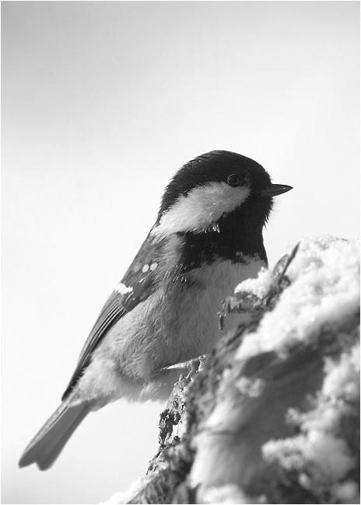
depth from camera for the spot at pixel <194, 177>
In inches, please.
Looks like 9.9 in.
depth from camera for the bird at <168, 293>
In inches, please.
Looks like 9.4 in.
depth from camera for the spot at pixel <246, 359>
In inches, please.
Looks like 5.8 in.
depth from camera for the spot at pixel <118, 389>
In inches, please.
Looks like 10.0 in.
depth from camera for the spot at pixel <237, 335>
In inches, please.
Looks like 6.0 in.
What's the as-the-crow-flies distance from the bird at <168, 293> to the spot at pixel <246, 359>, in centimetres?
Approximately 9.2 cm.
